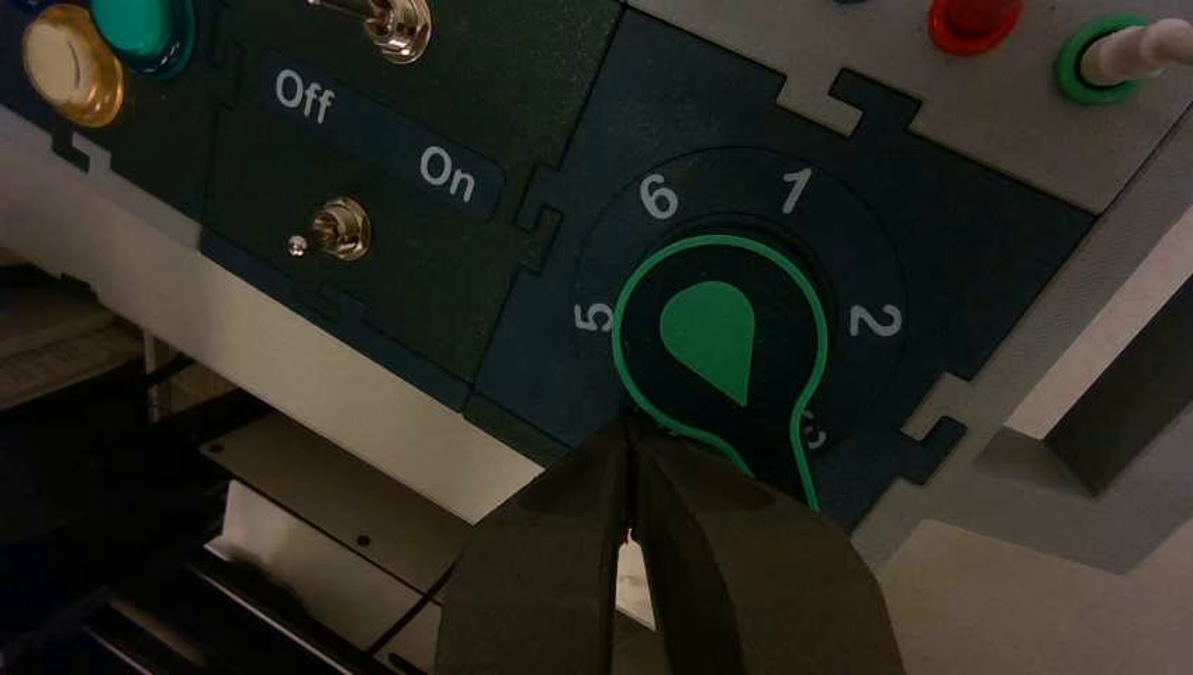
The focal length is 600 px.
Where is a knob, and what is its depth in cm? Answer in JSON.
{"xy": [721, 352], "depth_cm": 11.6}
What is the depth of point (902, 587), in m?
0.225
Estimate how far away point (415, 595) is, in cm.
41.9
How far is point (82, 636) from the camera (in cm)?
30.0
